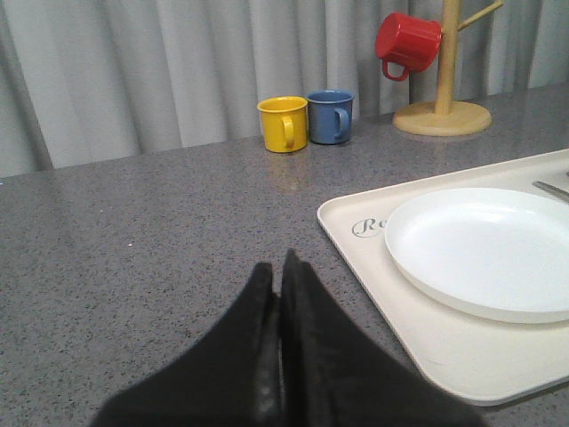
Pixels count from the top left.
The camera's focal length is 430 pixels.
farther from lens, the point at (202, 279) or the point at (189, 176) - The point at (189, 176)
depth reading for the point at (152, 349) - 32.8cm
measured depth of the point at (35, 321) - 37.0cm
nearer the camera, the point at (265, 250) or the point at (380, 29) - The point at (265, 250)
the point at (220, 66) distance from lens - 69.0cm
